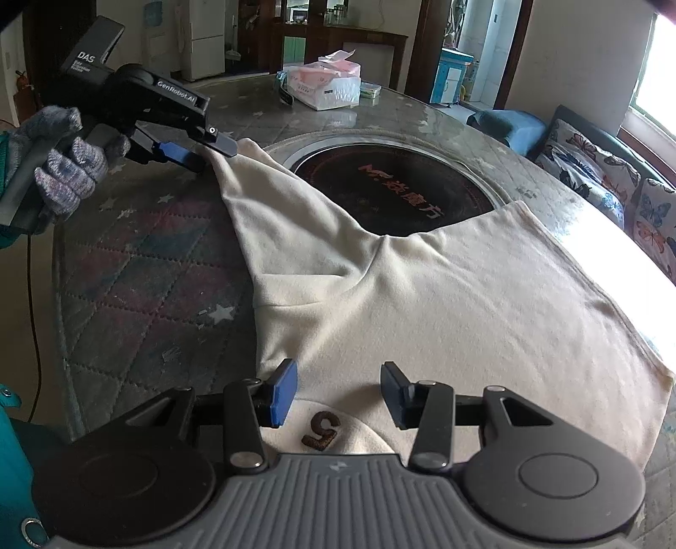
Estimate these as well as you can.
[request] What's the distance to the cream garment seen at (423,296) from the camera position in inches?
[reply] 8.5 inches
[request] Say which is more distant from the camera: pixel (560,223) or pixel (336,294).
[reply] pixel (560,223)
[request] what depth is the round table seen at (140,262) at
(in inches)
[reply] 8.5 inches
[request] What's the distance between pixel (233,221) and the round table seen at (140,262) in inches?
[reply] 3.4 inches
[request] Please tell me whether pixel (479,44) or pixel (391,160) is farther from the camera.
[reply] pixel (479,44)
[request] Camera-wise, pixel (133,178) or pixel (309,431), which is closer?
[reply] pixel (309,431)
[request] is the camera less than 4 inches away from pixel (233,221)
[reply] no
